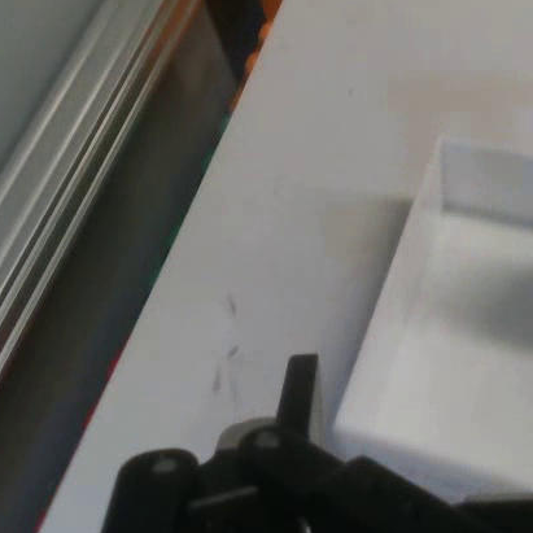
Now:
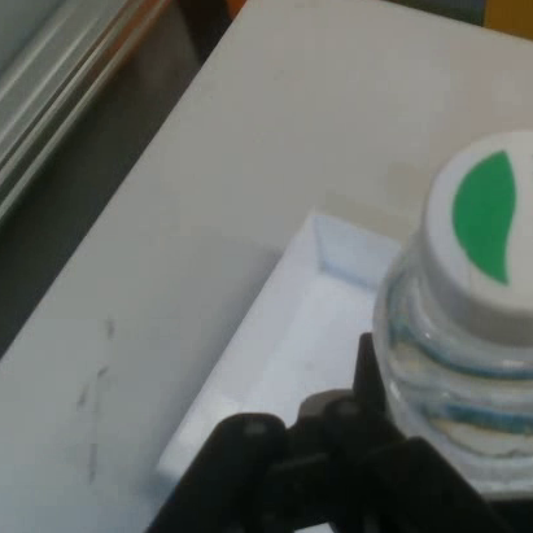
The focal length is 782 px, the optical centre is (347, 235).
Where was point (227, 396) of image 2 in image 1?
[385, 346]
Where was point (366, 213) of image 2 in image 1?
[478, 147]
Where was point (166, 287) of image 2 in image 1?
[281, 254]
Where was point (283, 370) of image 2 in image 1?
[428, 319]
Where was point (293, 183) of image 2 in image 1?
[392, 129]
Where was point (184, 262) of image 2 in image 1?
[294, 227]
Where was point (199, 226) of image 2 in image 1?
[301, 188]
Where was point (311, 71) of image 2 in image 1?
[384, 17]
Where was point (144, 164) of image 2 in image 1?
[228, 135]
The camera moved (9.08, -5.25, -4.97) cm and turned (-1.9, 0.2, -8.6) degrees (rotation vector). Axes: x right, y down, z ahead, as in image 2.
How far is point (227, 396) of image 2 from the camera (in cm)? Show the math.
Same point in image 1: (385, 346)
Lens distortion: small
Corrected for the turn = (385, 346) rotated by (1.9, -0.2, 8.6) degrees = (367, 324)
Parallax in x = 367 - 227 = 140 px
Pixels from centre = 367 - 347 = 20 px
Depth = (focal length × move right - pixels from centre × move ahead) / parallax = (782 × 9.08 - 20 × (-4.97)) / 140 = (7100.56 - (-99.4)) / 140 = 7199.96 / 140 = 51.4 cm
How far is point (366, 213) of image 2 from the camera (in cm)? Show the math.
Same point in image 1: (478, 147)
Lens distortion: small
Corrected for the turn = (478, 147) rotated by (1.9, -0.2, 8.6) degrees = (489, 141)
Parallax in x = 489 - 366 = 123 px
Pixels from centre = 489 - 347 = 142 px
Depth = (focal length × move right - pixels from centre × move ahead) / parallax = (782 × 9.08 - 142 × (-4.97)) / 123 = (7100.56 - (-705.74)) / 123 = 7806.3 / 123 = 63.5 cm
